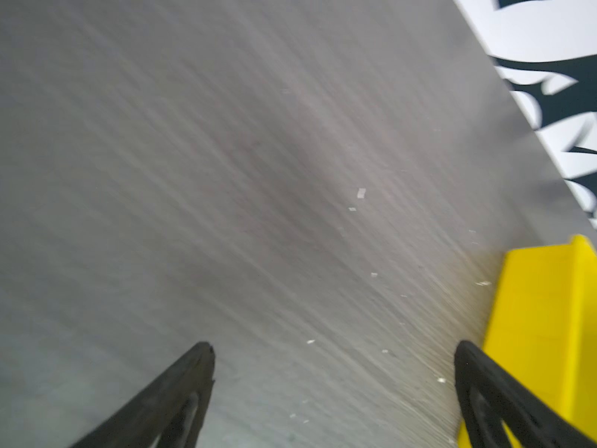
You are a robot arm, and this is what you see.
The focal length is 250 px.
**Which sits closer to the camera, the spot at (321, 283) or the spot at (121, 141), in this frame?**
The spot at (121, 141)

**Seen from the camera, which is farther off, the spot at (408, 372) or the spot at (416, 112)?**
The spot at (416, 112)

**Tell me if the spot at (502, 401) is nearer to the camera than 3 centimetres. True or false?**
False

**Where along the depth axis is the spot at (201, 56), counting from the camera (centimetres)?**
18.5 centimetres

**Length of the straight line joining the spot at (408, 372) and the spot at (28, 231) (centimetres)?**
26.0 centimetres

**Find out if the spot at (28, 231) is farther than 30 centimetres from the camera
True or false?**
False

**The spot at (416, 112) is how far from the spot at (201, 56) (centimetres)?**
22.6 centimetres

